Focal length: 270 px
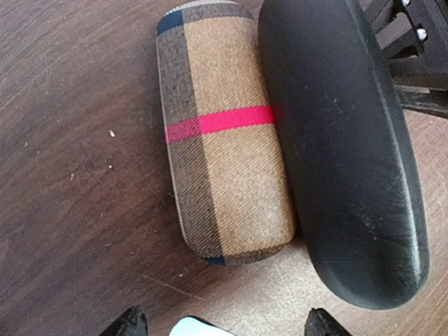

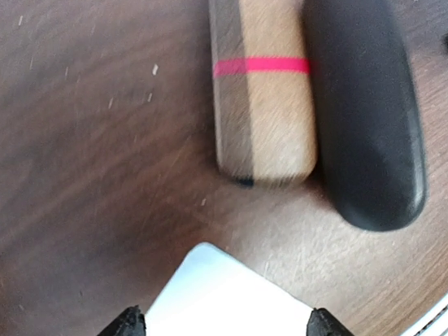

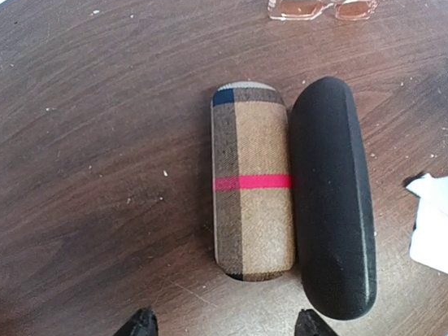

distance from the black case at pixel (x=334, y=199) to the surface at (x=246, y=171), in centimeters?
6.6

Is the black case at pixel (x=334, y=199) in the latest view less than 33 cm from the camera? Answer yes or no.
Yes

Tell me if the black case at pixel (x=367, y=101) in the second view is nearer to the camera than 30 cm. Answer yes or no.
Yes

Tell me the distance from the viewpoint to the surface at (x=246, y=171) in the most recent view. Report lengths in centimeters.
19.1

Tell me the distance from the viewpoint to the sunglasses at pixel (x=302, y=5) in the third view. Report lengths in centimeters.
26.3

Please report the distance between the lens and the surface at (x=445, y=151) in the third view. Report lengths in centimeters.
24.6

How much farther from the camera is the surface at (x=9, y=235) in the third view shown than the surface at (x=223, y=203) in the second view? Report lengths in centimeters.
3.0

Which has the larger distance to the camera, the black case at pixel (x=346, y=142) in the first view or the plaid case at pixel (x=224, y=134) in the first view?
plaid case

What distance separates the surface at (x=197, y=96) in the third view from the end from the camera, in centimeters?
13.1

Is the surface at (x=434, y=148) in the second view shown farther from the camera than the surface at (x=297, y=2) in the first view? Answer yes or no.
Yes

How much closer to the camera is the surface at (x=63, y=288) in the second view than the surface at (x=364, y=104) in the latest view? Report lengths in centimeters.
9.1

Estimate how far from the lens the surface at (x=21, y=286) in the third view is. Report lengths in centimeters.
19.5

